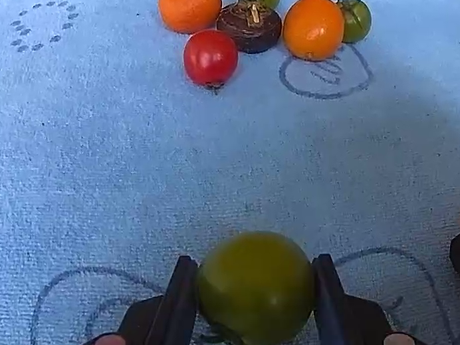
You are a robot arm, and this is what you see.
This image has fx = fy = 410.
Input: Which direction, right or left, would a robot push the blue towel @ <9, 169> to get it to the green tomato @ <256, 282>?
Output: right
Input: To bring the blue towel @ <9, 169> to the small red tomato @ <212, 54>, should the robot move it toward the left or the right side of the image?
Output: right
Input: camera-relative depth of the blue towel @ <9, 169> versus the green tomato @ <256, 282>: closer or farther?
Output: farther
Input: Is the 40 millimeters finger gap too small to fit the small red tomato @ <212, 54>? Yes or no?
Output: no
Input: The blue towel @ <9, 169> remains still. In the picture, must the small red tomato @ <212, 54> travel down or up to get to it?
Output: down
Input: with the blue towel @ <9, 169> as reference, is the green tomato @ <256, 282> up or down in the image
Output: down
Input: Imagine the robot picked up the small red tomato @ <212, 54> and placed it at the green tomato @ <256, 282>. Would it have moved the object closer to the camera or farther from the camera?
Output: closer
